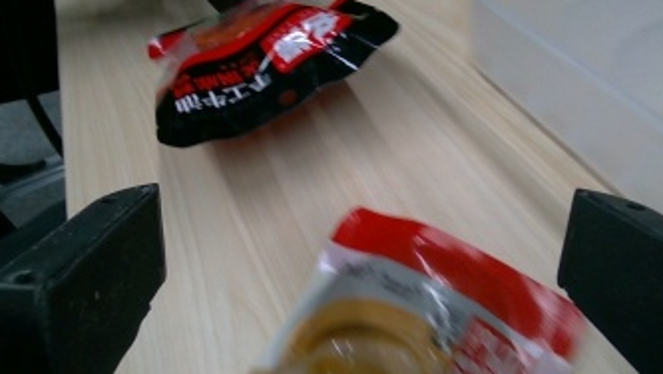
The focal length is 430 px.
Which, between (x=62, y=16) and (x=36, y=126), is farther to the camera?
(x=36, y=126)

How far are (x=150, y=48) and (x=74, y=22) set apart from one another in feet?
0.339

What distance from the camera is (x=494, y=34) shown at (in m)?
0.192

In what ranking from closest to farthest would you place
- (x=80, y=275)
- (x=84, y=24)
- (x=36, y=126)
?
(x=80, y=275), (x=84, y=24), (x=36, y=126)

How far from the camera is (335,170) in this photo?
0.210m

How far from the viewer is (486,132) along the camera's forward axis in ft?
0.681

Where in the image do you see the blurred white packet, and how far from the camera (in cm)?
[415,329], 14.2 cm

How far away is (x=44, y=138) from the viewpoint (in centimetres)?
116.5

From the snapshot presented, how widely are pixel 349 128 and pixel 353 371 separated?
0.402ft

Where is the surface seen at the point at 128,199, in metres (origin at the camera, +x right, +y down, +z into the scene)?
(-0.037, 0.002, 0.077)

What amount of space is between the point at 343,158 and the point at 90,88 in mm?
188

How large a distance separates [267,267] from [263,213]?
28 mm

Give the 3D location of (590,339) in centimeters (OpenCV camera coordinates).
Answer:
(8.8, 5.2, 15.2)

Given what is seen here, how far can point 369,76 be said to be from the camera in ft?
0.797

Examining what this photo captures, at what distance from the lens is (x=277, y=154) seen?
8.74 inches

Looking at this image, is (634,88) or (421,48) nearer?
(634,88)

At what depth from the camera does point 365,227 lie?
0.174 m

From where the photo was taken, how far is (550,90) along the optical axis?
179 mm
